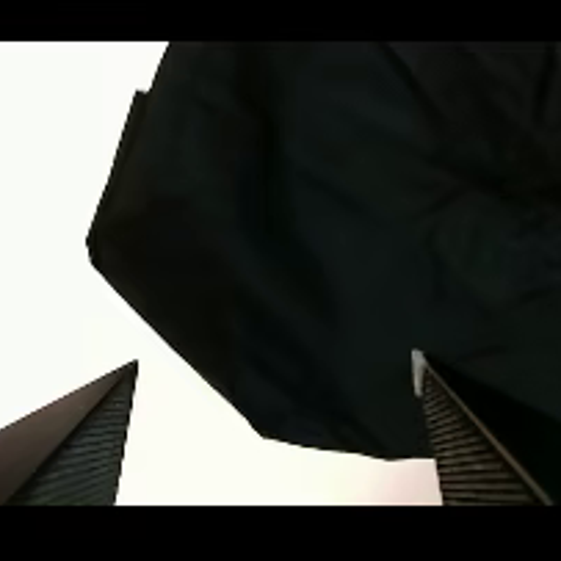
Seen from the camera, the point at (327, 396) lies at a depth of 326 millimetres.
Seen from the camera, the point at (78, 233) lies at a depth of 300 millimetres.
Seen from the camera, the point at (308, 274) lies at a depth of 307 millimetres.
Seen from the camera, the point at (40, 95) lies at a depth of 291 millimetres.
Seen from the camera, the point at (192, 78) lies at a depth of 293 millimetres.
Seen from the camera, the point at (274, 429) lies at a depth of 332 millimetres.
